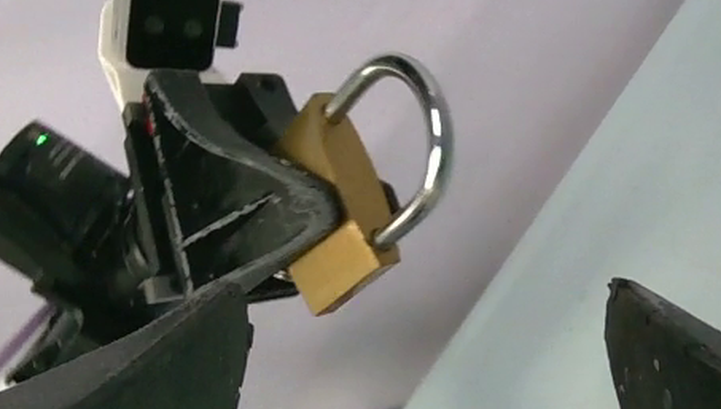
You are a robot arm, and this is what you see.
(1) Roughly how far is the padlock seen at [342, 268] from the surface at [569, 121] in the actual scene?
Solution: Around 71.2cm
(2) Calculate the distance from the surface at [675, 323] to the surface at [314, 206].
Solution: Around 13.9cm
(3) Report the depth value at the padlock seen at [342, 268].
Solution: Around 23.1cm
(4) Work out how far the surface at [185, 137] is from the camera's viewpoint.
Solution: Around 28.0cm
